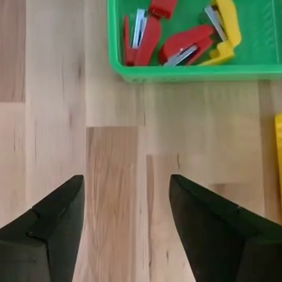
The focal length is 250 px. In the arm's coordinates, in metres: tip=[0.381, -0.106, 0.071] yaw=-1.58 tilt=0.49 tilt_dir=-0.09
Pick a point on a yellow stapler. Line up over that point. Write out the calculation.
Yellow stapler: pixel (227, 28)
Spot straight below the gripper: (117, 180)
Gap right in the picture ≈ 0.075 m
Gap up in the picture ≈ 0.107 m
Picture right, in the arm's axes = (cos(yaw), sin(yaw)) = (cos(-1.58), sin(-1.58)) = (-0.009, -1.000)
Picture up, in the arm's axes = (-sin(yaw), cos(yaw)) = (1.000, -0.009)
Move = gap right × picture right + gap up × picture up = 0.075 × (-0.009, -1.000) + 0.107 × (1.000, -0.009) = (0.106, -0.076) m
Goal = tip + move = (0.381, -0.106) + (0.106, -0.076) = (0.487, -0.182) m
Length of the move = √(0.106² + (-0.076)²) = 0.130 m
Already lined up (within 0.02 m)? 0.130 ≥ 0.02, so no
